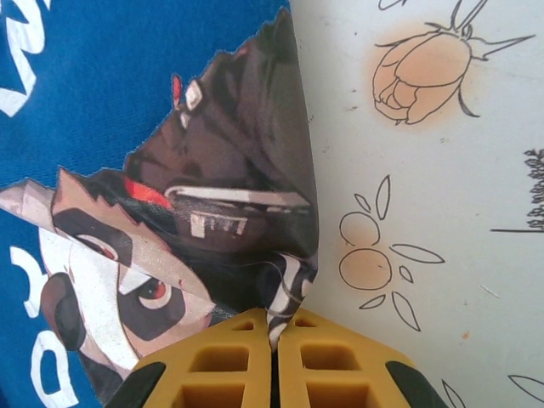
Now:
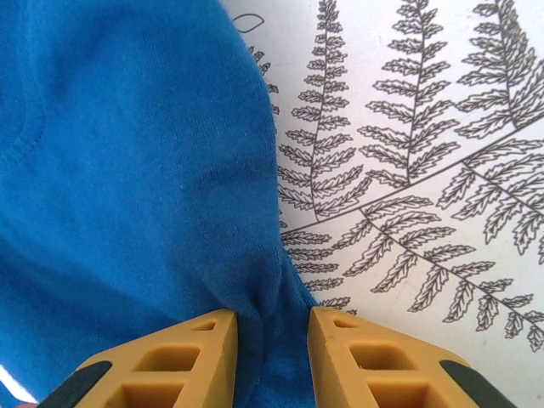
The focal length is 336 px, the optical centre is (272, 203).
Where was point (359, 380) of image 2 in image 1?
on the gripper
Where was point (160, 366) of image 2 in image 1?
on the gripper
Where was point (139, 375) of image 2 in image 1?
on the gripper
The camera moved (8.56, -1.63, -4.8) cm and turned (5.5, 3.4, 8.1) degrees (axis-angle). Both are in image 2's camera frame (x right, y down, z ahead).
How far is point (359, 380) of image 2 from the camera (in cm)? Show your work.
In image 1: it moves with the camera, so can't triangulate
Depth by eye ≈ 5.9 cm
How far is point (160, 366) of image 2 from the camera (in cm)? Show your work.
In image 1: it moves with the camera, so can't triangulate
Depth by eye ≈ 7.3 cm
